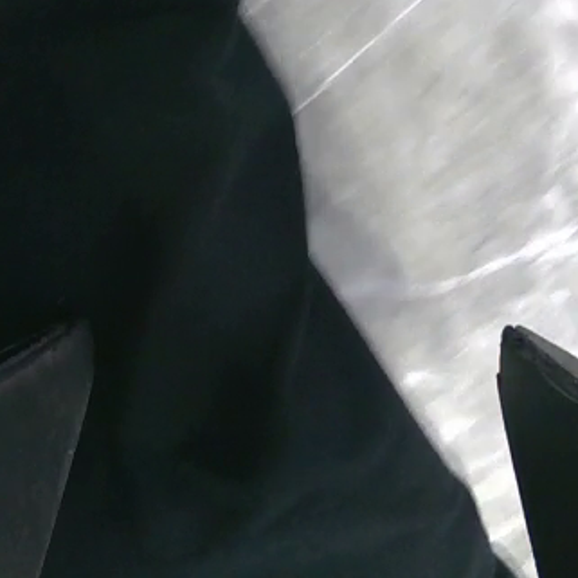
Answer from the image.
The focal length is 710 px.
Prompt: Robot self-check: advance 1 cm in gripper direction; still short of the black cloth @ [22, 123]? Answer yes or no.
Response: yes

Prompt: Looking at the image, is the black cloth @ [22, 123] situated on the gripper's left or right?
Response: left

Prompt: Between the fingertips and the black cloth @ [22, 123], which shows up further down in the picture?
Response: the fingertips

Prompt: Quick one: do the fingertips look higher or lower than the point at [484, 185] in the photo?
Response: lower

